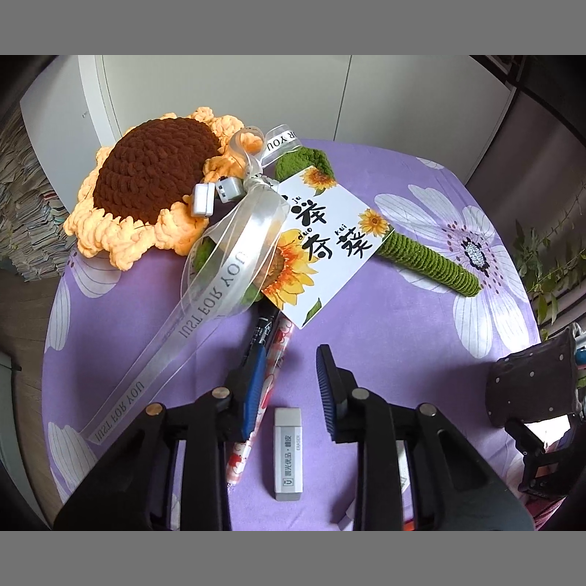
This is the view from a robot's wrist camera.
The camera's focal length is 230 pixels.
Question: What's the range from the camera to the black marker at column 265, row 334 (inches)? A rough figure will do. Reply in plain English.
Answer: I'd estimate 5 inches.

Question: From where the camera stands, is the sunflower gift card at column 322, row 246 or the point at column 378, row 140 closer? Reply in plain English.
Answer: The sunflower gift card at column 322, row 246.

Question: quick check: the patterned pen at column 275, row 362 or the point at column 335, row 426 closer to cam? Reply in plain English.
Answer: The point at column 335, row 426 sits closer.

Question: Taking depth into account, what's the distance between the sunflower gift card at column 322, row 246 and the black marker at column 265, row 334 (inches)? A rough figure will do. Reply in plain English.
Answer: Around 3 inches, point to point.

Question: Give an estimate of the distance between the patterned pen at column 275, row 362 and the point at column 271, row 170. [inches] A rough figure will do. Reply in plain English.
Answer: I'd say 6 inches.

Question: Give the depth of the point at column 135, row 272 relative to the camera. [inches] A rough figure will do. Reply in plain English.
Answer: Depth: 6 inches.

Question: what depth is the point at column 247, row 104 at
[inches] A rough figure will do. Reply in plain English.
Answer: It's roughly 13 inches from the lens.

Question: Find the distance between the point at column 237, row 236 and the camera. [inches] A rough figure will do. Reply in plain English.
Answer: It's 4 inches away.

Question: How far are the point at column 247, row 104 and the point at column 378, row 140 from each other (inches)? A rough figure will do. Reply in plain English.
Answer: 13 inches or so.

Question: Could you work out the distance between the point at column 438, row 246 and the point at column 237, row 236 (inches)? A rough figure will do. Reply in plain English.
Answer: Approximately 8 inches.

